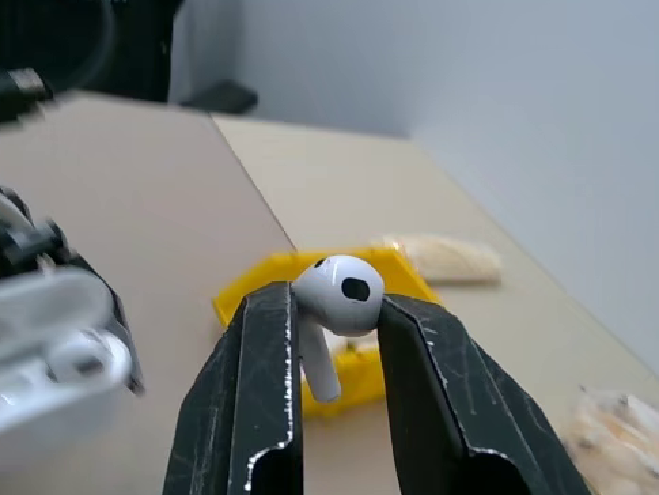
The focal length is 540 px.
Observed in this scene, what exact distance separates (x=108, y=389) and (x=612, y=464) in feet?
1.380

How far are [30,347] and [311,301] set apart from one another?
0.313 feet

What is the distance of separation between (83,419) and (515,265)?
642mm

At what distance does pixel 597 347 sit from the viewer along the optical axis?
24.64 inches

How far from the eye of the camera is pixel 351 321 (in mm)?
94

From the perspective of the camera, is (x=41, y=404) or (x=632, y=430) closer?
(x=41, y=404)

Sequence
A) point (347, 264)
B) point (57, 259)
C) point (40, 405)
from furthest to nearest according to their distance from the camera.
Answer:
1. point (57, 259)
2. point (40, 405)
3. point (347, 264)

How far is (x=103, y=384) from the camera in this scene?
14.9cm

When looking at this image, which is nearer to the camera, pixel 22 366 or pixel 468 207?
pixel 22 366

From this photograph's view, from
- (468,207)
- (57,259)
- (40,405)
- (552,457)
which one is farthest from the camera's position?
(468,207)

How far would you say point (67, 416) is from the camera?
0.475 feet

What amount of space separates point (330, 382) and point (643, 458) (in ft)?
1.371

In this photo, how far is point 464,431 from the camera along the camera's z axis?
0.061 m

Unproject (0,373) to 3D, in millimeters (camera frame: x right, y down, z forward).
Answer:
(-90, 34, 140)

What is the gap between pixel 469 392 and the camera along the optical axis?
0.066 metres

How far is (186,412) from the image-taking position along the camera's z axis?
6.2 centimetres

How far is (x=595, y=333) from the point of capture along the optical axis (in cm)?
64.8

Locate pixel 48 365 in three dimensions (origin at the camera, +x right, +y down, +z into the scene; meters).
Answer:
(-0.079, 0.033, 0.146)

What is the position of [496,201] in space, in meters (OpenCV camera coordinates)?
(0.239, -0.065, 0.792)

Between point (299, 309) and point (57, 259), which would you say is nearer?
point (299, 309)

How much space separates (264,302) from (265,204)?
1.719 ft

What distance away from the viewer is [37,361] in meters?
0.146

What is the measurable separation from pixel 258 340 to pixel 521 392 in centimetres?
3.4
